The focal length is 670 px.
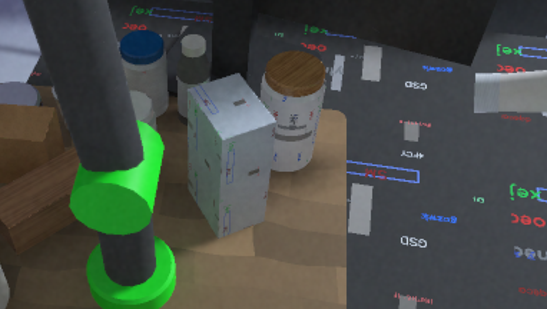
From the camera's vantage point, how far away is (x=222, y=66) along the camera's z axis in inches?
38.49

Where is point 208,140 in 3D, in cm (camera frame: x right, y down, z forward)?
(-7.0, -1.5, 72.4)

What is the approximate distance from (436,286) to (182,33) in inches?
21.16

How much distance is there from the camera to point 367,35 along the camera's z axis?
2.938 feet

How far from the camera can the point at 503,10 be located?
3.773ft

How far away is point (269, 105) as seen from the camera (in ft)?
2.667

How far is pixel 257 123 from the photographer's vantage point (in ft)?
2.308

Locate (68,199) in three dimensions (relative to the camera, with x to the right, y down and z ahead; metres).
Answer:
(-0.242, 0.052, 0.772)

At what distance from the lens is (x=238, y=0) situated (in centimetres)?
89.2

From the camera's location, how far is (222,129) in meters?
0.694

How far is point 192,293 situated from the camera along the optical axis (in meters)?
0.751

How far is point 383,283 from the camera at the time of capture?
786mm

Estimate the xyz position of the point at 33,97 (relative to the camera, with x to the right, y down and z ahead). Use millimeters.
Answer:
(-329, -80, 899)
